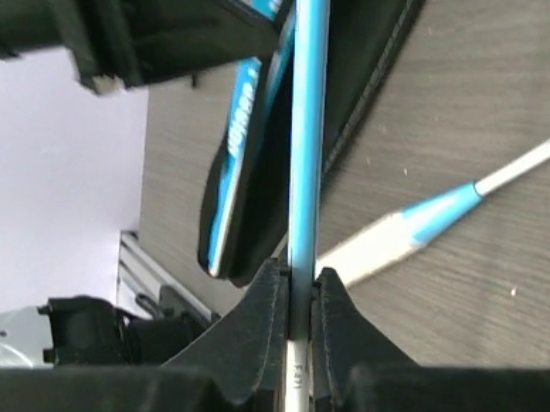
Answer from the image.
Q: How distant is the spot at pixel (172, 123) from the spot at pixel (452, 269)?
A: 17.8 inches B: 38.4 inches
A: A
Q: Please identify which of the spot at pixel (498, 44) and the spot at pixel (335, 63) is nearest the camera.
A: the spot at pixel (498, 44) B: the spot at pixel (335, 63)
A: A
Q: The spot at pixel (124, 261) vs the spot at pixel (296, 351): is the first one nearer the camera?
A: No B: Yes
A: A
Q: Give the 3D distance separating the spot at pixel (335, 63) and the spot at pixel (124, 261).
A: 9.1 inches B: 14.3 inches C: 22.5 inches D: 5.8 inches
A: C
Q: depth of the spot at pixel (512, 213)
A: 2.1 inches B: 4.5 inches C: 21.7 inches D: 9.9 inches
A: D
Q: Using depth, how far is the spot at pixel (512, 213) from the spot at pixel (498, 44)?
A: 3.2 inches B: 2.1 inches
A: A
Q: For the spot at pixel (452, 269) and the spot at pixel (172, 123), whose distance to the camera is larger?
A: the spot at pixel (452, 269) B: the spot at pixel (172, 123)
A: B
